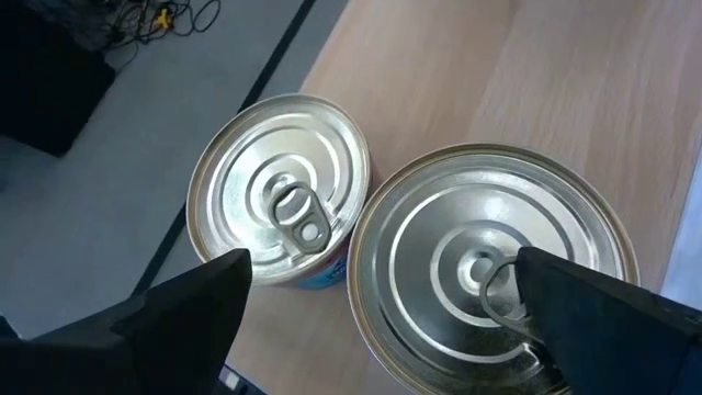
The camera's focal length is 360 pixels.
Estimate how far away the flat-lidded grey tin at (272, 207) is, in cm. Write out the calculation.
True size ~ 7.5 cm
Opposite edges: (253, 280), (303, 95)
Size in the image = sqrt((303 - 253)**2 + (280 - 95)**2) = 192 px
Distance from the camera = focal length * true size / size in the image = 360 * 7.5 / 192 = 14.1 cm
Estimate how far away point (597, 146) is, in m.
0.15
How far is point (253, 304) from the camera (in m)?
0.17
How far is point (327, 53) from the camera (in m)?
0.21
